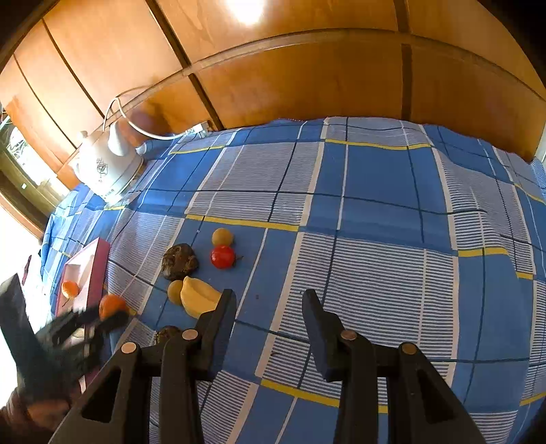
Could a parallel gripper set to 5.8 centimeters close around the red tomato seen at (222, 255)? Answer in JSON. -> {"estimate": true}
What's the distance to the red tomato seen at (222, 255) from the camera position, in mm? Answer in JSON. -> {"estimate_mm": 216}
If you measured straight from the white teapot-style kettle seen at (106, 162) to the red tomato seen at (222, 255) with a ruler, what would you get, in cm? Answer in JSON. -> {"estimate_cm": 37.8}
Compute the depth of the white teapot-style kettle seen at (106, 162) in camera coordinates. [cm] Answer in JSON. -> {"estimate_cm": 33.7}
